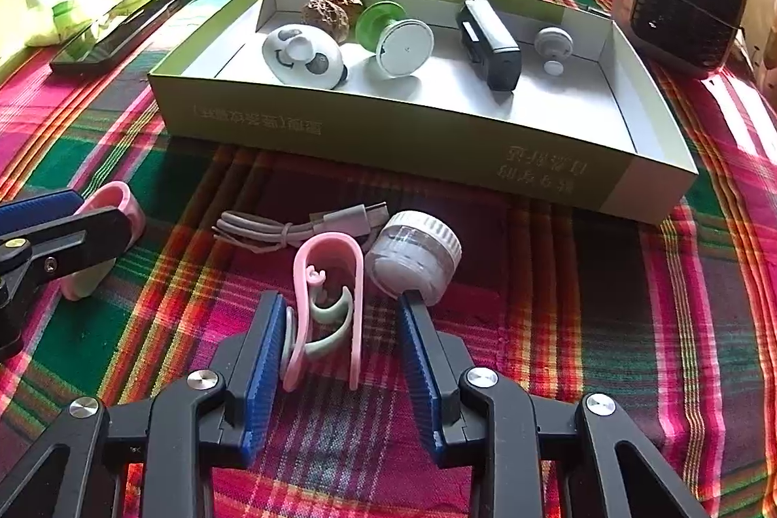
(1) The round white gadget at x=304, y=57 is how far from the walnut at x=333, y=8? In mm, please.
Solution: 49 mm.
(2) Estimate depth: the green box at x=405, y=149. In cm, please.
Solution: 15.4 cm.
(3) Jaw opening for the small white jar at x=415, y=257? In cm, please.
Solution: 2.7 cm.
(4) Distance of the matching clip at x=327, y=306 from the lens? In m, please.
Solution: 0.121 m.
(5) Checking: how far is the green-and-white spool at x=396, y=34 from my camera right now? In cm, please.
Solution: 18.8 cm.
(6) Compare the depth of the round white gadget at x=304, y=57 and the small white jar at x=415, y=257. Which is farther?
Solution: The round white gadget.
